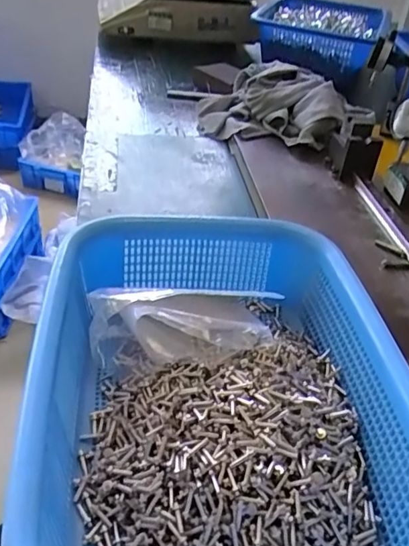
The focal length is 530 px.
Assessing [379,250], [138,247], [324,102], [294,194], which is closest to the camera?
[138,247]

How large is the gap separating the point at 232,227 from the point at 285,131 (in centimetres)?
31.7

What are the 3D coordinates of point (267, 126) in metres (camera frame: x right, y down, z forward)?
(0.084, -0.195, 0.702)

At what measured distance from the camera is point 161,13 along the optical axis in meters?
0.96

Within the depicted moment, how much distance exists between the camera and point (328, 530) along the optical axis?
28.0cm

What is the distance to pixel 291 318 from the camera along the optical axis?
42.9cm

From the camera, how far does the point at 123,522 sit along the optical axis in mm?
283

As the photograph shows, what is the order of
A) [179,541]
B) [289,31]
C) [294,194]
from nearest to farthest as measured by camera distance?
[179,541], [294,194], [289,31]

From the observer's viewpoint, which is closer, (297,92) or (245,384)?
(245,384)

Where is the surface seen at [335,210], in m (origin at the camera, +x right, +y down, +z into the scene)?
(0.139, -0.066, 0.561)

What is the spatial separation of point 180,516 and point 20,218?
4.459 ft

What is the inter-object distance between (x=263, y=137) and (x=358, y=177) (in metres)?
0.14

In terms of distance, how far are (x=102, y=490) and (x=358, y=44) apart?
0.83 metres

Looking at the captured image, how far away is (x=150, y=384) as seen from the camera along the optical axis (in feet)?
1.13

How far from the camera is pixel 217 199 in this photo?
60.1 cm

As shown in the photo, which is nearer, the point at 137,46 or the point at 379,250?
the point at 379,250

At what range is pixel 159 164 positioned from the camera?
0.64 meters

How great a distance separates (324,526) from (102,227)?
9.83 inches

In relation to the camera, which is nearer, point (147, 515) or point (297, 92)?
point (147, 515)

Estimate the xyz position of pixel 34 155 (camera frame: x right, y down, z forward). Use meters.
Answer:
(-0.649, -0.449, 2.018)

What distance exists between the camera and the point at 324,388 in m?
0.35

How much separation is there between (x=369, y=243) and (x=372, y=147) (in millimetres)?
141

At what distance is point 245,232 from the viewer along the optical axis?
41.9cm
